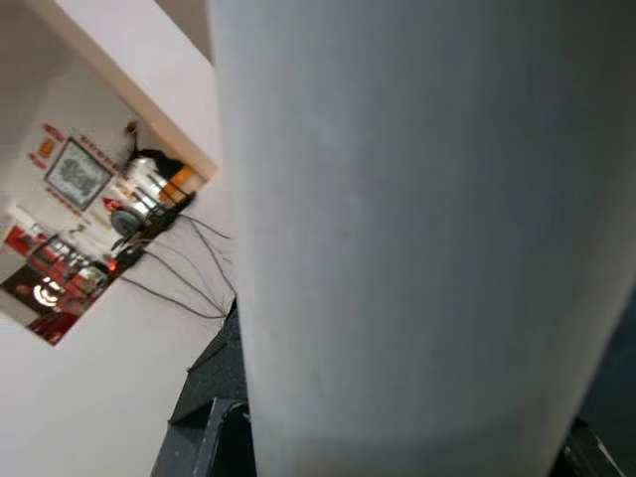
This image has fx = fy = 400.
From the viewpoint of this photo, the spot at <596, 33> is 0.040 m away.
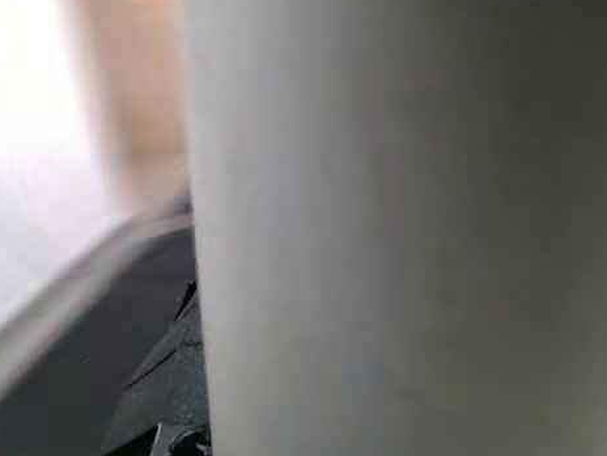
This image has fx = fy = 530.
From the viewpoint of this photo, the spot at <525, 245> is 0.045 m away.
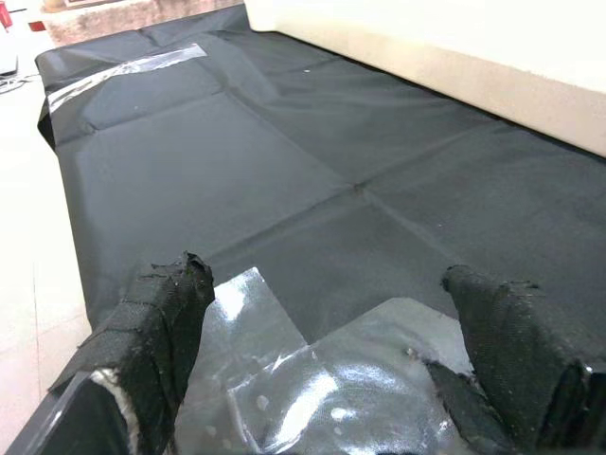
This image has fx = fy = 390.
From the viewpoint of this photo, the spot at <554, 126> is 0.226 m away.
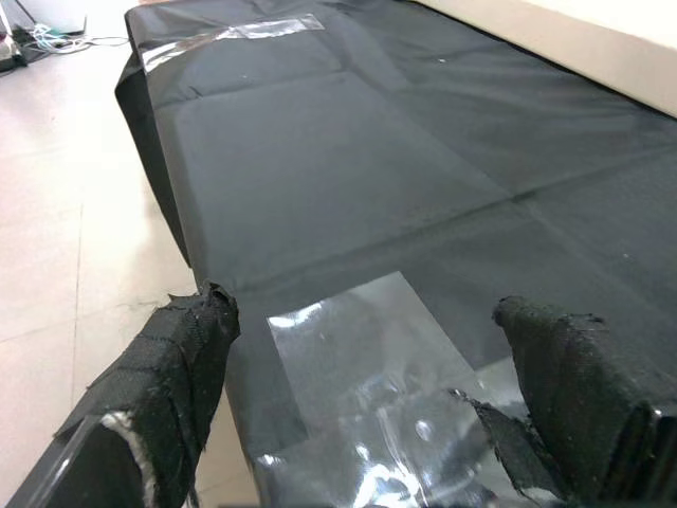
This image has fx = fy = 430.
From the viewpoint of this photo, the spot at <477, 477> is 0.115 m away.
